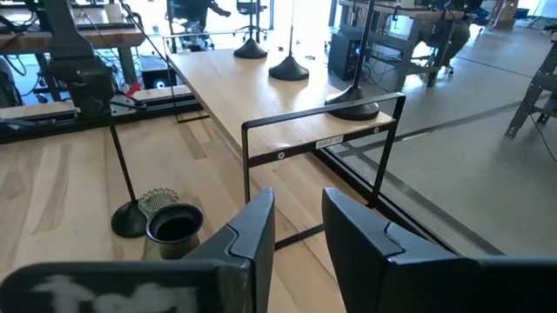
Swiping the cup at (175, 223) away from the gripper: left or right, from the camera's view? left
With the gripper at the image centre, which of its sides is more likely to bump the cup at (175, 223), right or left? left
